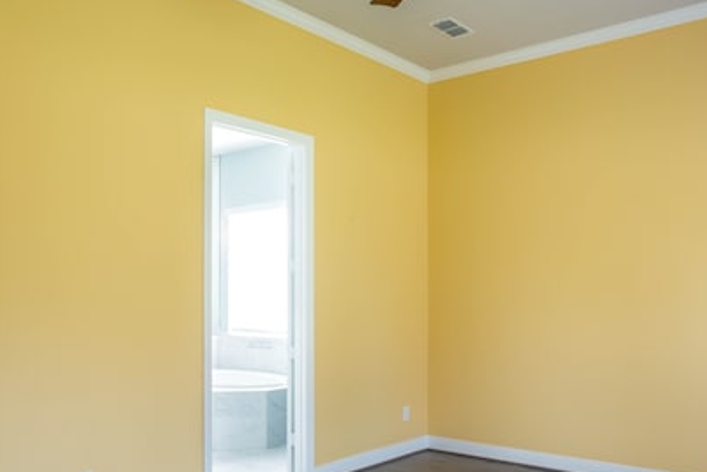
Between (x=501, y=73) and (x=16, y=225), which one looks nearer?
(x=16, y=225)

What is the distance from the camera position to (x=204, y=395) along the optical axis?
372 centimetres

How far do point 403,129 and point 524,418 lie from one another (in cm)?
245

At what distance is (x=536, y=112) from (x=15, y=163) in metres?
3.54

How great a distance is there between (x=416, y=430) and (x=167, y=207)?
282 centimetres

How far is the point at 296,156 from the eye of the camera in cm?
448

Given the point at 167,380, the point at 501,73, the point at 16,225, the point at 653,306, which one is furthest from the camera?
the point at 501,73

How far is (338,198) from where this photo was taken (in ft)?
15.4

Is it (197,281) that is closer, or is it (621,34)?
(197,281)

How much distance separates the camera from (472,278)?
5.18 meters

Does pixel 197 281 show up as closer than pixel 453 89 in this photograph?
Yes

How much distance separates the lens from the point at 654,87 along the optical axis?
4.36 meters

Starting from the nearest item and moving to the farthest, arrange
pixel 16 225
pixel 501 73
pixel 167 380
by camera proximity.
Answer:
pixel 16 225 → pixel 167 380 → pixel 501 73

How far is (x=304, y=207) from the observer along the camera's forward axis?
4.45m

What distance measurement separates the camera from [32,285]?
3.06m

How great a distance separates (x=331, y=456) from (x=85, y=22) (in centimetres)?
307

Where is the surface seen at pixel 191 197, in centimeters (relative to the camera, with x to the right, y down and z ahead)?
(-92, -22, 373)

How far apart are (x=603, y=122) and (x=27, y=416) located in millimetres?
3975

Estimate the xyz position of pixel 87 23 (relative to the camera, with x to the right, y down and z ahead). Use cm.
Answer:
(-133, -106, 331)

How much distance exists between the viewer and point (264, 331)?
7.00 metres

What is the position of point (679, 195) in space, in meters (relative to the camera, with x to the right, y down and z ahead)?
(2.15, -0.27, 4.21)

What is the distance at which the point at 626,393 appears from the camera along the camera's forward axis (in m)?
4.34

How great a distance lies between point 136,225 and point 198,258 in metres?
0.42
